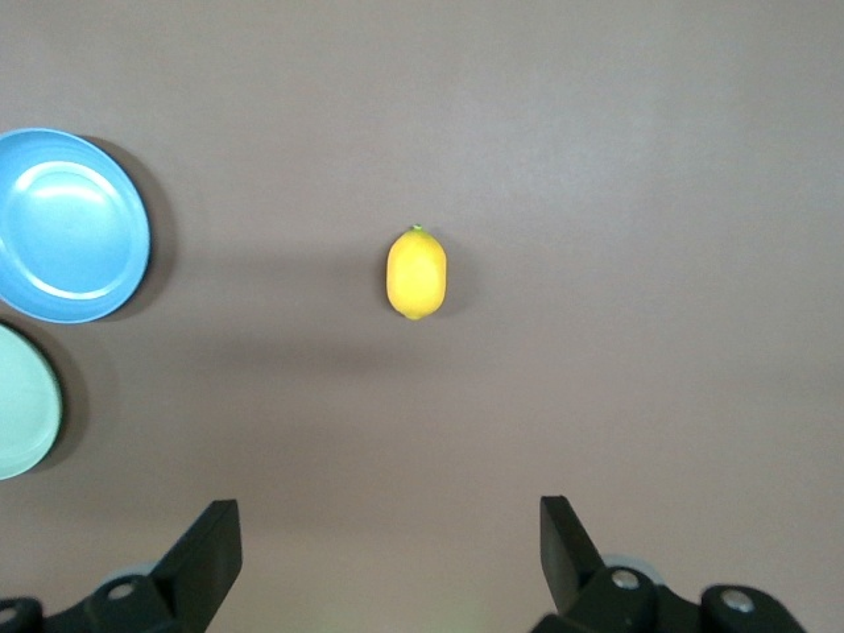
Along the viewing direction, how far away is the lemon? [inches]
Roughly 19.0 in from the viewpoint.
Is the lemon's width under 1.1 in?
no
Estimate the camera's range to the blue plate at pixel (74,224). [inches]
21.0 in.
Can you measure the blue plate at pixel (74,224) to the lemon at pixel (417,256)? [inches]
Best guess: 14.5 in.
